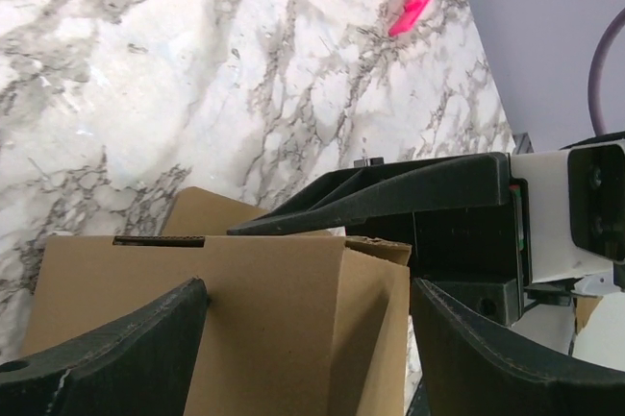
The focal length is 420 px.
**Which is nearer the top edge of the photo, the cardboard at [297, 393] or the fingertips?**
The fingertips are closer to the top edge than the cardboard at [297, 393].

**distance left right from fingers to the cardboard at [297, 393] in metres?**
Lining my fingers up with the cardboard at [297, 393] takes a sideways move of 0.002 meters to the left.

